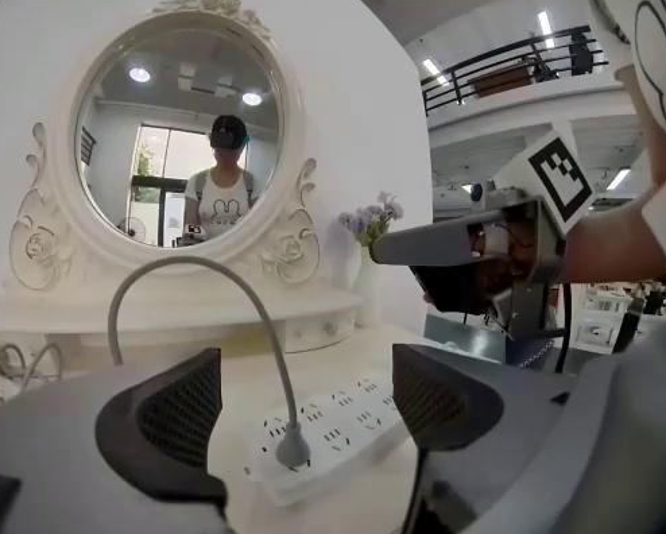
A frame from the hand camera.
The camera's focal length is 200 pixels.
In terms of distance to the camera, between the spot at pixel (455, 142) and the spot at pixel (239, 165) the larger belongs to the spot at pixel (455, 142).
The spot at pixel (318, 310) is at a depth of 37.8 cm.
From the look of it, the spot at pixel (279, 260) is 44.9 cm from the camera.
From the spot at pixel (239, 165) to the spot at pixel (279, 260) it is 23.9 cm.
The estimated depth of the spot at pixel (448, 91) from the camera is 244.7 cm.
The direct distance between the spot at pixel (348, 134) and the spot at pixel (448, 91) works out to 365.5 cm.
The estimated depth of the spot at pixel (349, 135) from the camera is 55.4 cm.
